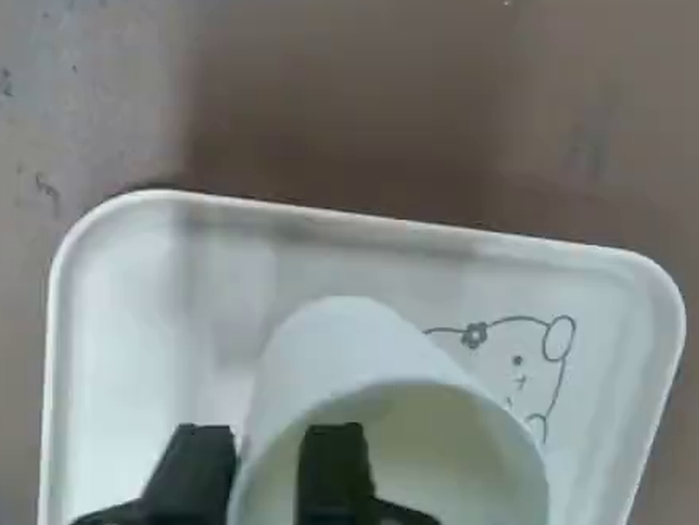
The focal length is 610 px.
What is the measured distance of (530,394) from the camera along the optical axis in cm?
23.7

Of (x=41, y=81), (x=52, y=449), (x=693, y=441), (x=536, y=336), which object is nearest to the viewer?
(x=41, y=81)

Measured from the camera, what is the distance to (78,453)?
0.208 metres

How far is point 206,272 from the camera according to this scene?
20.0 centimetres

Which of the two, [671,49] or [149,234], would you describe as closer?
[149,234]

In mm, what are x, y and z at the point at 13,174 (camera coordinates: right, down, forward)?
(-105, -27, 184)

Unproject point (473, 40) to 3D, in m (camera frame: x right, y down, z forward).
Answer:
(0.040, -0.072, 0.200)

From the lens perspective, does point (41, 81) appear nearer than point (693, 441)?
Yes

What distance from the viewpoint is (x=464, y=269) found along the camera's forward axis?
0.218 m

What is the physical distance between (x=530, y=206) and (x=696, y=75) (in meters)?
0.072

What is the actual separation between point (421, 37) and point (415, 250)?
70mm

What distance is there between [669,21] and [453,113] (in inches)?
3.13

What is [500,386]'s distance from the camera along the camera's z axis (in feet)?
0.765

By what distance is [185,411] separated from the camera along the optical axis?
0.695 feet

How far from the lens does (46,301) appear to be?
19.6cm

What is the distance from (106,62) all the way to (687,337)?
0.233 meters

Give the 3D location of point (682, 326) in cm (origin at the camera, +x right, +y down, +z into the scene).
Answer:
(12.2, 2.4, 23.2)

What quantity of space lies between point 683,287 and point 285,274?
0.152 metres

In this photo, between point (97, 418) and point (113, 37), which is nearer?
point (113, 37)

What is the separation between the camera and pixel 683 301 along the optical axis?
240 millimetres

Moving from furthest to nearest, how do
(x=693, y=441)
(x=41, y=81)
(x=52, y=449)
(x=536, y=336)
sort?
(x=693, y=441)
(x=536, y=336)
(x=52, y=449)
(x=41, y=81)

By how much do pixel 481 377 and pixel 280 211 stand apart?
9.8cm

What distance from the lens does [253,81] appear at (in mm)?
190
